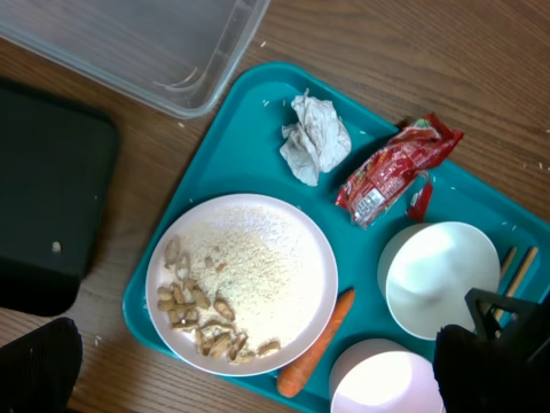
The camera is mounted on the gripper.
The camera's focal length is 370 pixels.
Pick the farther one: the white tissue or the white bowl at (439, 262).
Checking the white tissue against the white bowl at (439, 262), the farther from the camera turns out to be the white bowl.
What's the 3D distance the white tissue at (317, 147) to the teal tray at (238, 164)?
The teal tray at (238, 164) lies at a distance from the white tissue at (317, 147) of about 8 cm.
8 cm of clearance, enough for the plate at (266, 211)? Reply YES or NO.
NO
